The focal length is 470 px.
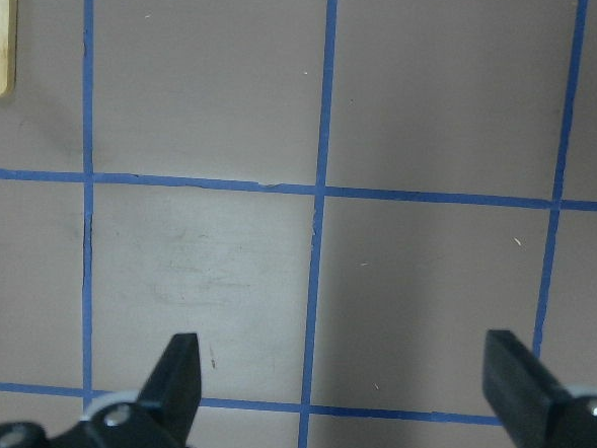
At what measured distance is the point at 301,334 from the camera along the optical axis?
1.648 ft

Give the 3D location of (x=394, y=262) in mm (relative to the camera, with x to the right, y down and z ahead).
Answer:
(99, 39, 488)

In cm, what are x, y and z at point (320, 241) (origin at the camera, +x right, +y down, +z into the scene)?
(2.3, 1.8, 48.9)

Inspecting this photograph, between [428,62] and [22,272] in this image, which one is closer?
[428,62]

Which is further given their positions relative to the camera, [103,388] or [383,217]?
[103,388]

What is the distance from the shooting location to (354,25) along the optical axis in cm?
46.1

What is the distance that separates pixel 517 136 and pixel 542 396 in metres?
0.416

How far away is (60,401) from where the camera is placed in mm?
523

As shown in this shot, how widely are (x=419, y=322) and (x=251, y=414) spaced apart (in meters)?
0.206

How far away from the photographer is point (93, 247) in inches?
19.68

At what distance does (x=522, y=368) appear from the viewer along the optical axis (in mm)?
116

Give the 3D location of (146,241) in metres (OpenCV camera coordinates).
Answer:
(-0.158, 0.018, 0.497)

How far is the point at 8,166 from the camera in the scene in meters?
0.493

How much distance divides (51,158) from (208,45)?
0.199m

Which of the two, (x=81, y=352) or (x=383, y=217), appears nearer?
(x=383, y=217)

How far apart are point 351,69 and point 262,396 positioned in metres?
0.354

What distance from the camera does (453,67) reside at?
46.2 cm

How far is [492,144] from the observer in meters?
0.470

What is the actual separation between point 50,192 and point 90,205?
1.73 inches

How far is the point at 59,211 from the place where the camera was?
0.497 m

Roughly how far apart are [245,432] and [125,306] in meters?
0.189
